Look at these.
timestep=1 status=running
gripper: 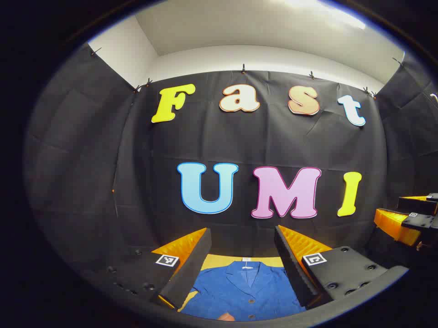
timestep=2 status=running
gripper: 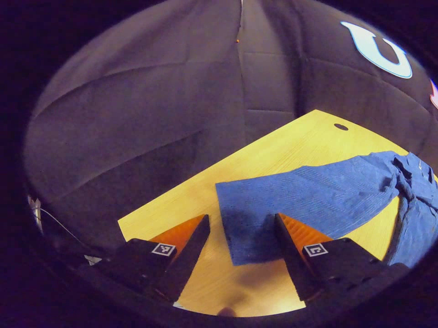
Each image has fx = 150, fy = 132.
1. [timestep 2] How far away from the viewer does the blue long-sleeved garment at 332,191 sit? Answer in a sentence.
Looking through the camera, the blue long-sleeved garment at 332,191 is about 6.2 inches away.
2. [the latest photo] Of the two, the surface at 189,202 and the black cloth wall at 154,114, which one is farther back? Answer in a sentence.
Of the surface at 189,202 and the black cloth wall at 154,114, the one with the larger depth is the black cloth wall at 154,114.
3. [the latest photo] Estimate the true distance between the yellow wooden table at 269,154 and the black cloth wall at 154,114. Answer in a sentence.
The 3D distance between the yellow wooden table at 269,154 and the black cloth wall at 154,114 comes to 19.5 inches.
